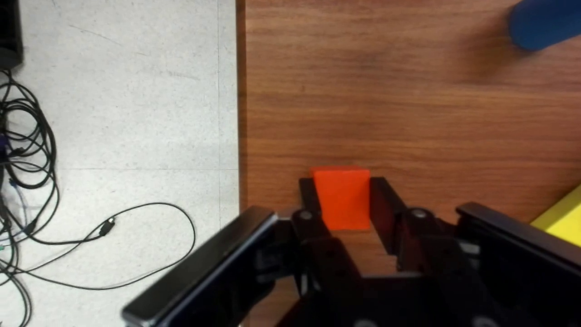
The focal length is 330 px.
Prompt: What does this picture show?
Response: A black gripper is closing around a bright orange block on a wooden surface, with tangled cables on the pale floor beside it.

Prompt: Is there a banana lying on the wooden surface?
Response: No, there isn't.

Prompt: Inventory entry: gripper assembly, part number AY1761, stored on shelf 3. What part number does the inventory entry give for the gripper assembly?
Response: The part number given is AY1761.

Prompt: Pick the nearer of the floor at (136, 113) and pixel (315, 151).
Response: pixel (315, 151)

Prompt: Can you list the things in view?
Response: There is a black gripper, an orange block, a blue object, a yellow object, a wooden surface, a pale floor and some black cables.

